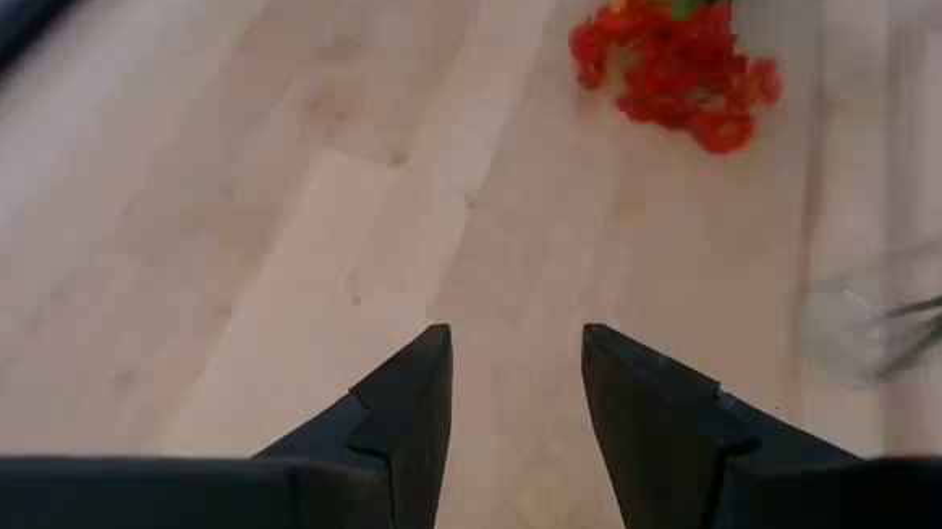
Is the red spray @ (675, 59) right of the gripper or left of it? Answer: Going by the photo, right.
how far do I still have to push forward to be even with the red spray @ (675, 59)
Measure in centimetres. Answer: 27.3 centimetres from the fingertips.
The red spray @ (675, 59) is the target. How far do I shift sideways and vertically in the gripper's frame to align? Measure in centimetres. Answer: Shift 12.5 centimetres right and 6.6 centimetres up.
